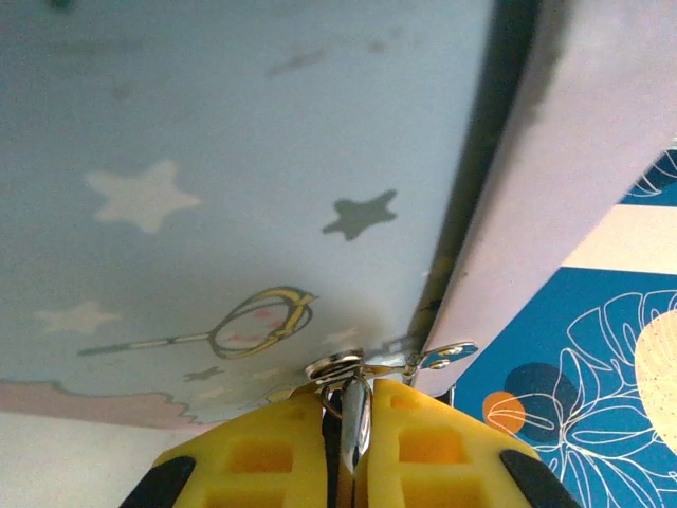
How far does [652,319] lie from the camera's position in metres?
0.63

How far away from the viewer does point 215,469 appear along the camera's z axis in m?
0.06

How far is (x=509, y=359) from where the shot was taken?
62.7cm

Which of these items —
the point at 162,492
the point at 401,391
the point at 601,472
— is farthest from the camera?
the point at 601,472

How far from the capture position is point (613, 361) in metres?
0.62

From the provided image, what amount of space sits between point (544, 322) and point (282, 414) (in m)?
0.65

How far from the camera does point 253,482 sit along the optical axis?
0.06m

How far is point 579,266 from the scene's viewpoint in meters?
0.66

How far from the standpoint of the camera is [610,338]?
2.054ft

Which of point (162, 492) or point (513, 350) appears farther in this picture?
point (513, 350)

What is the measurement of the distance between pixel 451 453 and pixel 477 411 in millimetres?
601

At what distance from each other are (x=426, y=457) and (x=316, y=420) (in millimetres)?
20

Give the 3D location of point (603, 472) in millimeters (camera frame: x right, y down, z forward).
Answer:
(372, 308, 579)

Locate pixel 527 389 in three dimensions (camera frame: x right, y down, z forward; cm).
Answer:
(27.9, 20.3, 61.4)

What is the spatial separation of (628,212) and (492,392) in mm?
370

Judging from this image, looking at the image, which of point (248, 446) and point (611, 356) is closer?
point (248, 446)

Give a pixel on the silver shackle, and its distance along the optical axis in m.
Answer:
(359, 416), 0.071 m

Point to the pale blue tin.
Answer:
[212,158]

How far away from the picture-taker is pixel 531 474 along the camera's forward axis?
5.8cm
